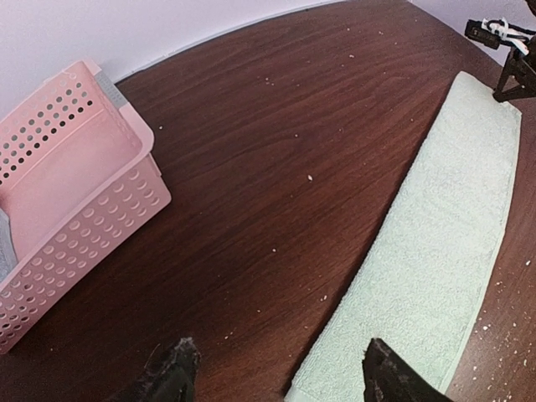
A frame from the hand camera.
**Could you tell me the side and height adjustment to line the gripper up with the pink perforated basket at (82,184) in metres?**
Left 0.217 metres, up 0.004 metres.

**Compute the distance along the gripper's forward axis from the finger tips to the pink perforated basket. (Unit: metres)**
0.185 metres.

